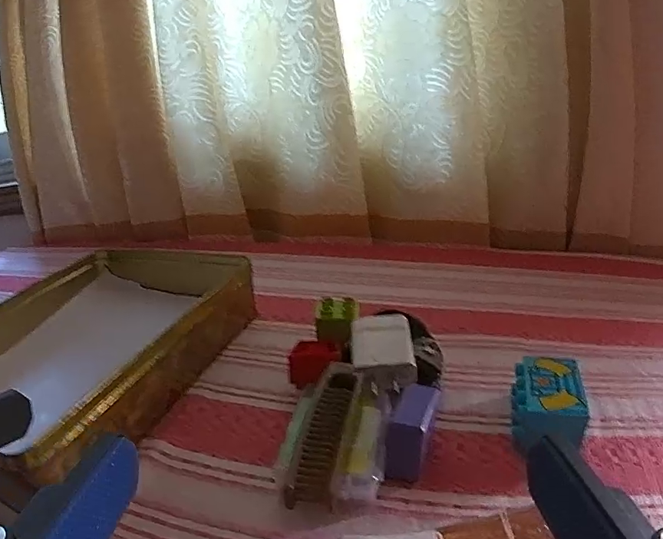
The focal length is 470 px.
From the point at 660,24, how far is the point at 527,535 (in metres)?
0.57

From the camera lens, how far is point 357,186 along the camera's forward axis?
1.894ft

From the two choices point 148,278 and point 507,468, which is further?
point 148,278

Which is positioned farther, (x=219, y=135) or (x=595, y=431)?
(x=219, y=135)

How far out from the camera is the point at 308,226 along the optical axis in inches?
24.17

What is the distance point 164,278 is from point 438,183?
1.087 feet

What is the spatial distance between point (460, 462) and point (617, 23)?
502 millimetres

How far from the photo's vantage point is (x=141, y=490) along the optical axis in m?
0.22

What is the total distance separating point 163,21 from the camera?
1.660 feet

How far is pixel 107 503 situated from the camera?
84 mm

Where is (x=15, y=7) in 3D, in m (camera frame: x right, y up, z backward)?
(-0.516, 0.443, -0.558)

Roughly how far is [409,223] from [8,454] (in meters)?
0.51

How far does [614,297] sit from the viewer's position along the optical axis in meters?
0.43

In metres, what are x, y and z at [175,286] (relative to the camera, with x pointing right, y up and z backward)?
(-0.157, -0.016, -0.458)

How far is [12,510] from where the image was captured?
0.19 metres

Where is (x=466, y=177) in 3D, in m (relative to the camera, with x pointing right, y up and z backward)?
(0.161, 0.111, -0.542)

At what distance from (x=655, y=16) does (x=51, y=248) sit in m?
0.92

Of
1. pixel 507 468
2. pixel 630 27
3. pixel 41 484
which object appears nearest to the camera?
pixel 41 484

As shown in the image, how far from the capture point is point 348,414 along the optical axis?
0.23m

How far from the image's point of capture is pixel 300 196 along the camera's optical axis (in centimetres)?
59.7

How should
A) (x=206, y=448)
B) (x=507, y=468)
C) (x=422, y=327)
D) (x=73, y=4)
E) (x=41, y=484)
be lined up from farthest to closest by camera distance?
(x=73, y=4) > (x=422, y=327) > (x=206, y=448) > (x=507, y=468) > (x=41, y=484)

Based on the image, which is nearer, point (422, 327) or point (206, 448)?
point (206, 448)

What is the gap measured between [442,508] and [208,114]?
0.52 meters
